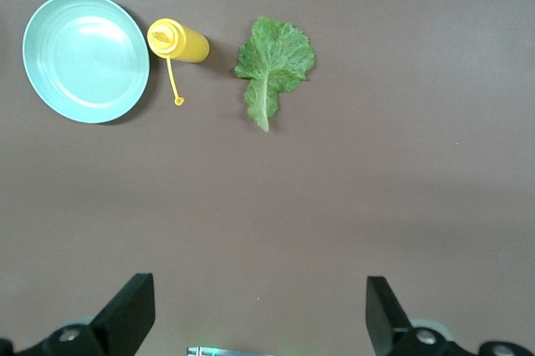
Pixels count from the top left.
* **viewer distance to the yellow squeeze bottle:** 43.3 centimeters
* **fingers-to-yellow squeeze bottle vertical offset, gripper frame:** up: 16.1 centimeters
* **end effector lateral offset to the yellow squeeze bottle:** left: 12.6 centimeters
